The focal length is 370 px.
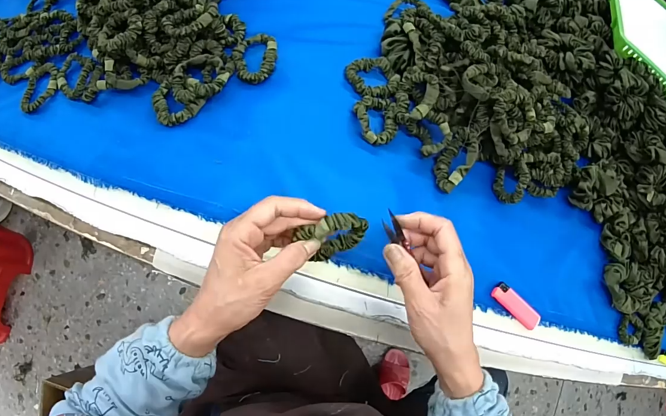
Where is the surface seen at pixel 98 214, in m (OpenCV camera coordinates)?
(-0.258, 0.005, 0.348)

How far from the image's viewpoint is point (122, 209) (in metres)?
0.353

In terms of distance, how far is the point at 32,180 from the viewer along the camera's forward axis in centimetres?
33.3

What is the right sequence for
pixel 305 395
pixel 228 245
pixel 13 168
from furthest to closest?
pixel 305 395 > pixel 13 168 > pixel 228 245

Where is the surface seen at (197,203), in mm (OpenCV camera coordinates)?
(-143, -5, 372)

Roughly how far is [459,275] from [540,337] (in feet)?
0.786

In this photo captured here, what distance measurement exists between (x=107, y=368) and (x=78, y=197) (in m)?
0.195

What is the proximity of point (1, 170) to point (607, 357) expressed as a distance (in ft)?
2.941

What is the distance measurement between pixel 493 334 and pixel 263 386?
0.313 m

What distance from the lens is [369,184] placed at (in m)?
0.419

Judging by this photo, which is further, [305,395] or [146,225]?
[305,395]

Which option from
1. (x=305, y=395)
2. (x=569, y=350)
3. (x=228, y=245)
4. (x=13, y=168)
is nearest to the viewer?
(x=228, y=245)

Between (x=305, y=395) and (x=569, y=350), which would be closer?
(x=569, y=350)

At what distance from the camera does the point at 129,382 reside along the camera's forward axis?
0.865 feet

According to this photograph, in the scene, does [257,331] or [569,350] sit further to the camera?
[257,331]

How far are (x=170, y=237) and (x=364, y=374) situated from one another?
421 millimetres

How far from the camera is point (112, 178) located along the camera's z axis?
14.23 inches

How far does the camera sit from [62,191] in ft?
1.122

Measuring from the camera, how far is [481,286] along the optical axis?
0.404m

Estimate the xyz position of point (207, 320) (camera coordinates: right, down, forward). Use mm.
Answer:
(-95, 87, 261)

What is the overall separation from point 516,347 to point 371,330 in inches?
7.47

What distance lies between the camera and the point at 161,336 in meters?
0.268

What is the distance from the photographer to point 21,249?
93.6 cm
